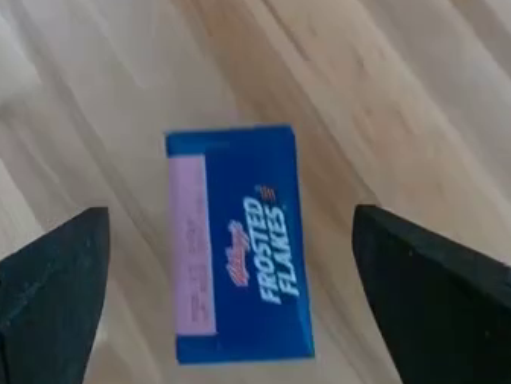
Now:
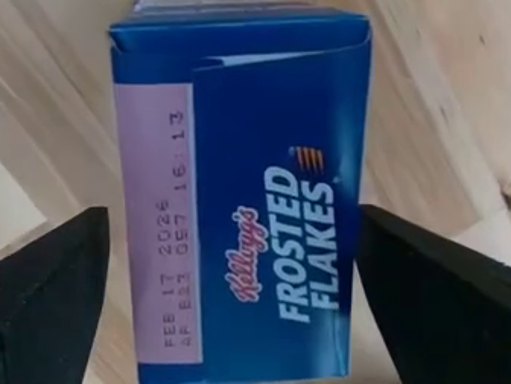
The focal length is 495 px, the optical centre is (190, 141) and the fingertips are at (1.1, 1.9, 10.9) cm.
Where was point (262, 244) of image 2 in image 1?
[246, 245]
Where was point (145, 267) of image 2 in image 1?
[179, 260]
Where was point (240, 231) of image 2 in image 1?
[233, 237]
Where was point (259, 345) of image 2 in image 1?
[250, 319]
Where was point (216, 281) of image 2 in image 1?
[221, 270]
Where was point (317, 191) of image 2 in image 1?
[273, 212]
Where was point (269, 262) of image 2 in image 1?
[251, 258]
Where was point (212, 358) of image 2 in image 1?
[221, 329]
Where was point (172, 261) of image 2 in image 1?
[195, 256]
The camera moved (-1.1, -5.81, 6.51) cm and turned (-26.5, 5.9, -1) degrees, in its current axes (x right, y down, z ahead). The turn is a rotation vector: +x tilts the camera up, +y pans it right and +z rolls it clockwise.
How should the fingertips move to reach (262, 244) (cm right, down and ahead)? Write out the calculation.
In image 1: (246, 245)
Lens distortion: small
Corrected for the turn = (246, 245) rotated by (26.5, -5.9, 1) degrees = (194, 12)
Disparity in y = 12 - 244 = -232 px
Pixels from centre = 12 - 141 = -129 px
Depth = (focal length * move down - pixels from centre * move ahead) / disparity = (495 * (-5.81) - (-129) * 6.51) / (-232) = (-2875.95 - (-839.79)) / (-232) = -2036.16 / (-232) = 8.8 cm
Right of the camera = (x - centre x) * depth / focal length = (262 - 190) * 8.8 / 495 = 1.3 cm
Down from the camera = (y - centre y) * depth / focal length = (244 - 141) * 8.8 / 495 = 1.8 cm
Offset = (right, down, depth) - fingertips = (1.3, 1.8, 8.8) - (1.1, 1.9, 10.9) = (0.2, -0.1, -2.1) cm
Between the fingers? yes
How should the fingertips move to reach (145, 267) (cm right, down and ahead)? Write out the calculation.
In image 1: (179, 260)
Lens distortion: small
Corrected for the turn = (179, 260) rotated by (26.5, -5.9, 1) degrees = (127, 26)
Disparity in y = 26 - 267 = -241 px
Pixels from centre = 26 - 141 = -115 px
Depth = (focal length * move down - pixels from centre * move ahead) / disparity = (495 * (-5.81) - (-115) * 6.51) / (-241) = (-2875.95 - (-748.65)) / (-241) = -2127.3 / (-241) = 8.8 cm
Right of the camera = (x - centre x) * depth / focal length = (145 - 190) * 8.8 / 495 = -0.8 cm
Down from the camera = (y - centre y) * depth / focal length = (267 - 141) * 8.8 / 495 = 2.2 cm
Offset = (right, down, depth) - fingertips = (-0.8, 2.2, 8.8) - (1.1, 1.9, 10.9) = (-1.9, 0.3, -2.1) cm
Between the fingers? yes
